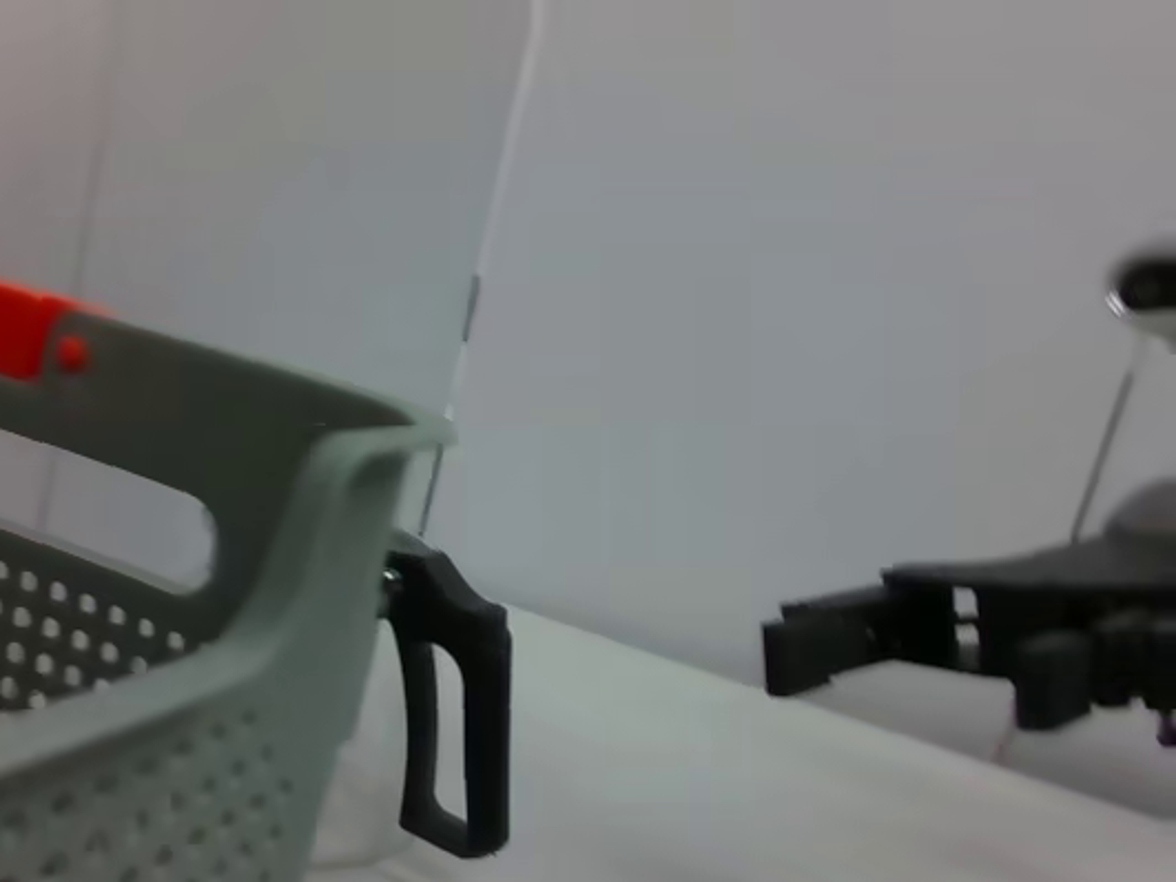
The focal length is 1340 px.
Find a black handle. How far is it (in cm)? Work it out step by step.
Location: (435, 610)
Edge pixels: (444, 554), (464, 857)
Apparent size = sqrt((464 - 444)^2 + (857 - 554)^2) = 304 px
Actual size ≈ 10.9 cm
Distance = focal length * actual size / apparent size = 1340 * 10.9 / 304 = 48.0 cm
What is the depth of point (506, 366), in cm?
88.2
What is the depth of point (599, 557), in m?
0.87
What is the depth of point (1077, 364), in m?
0.75
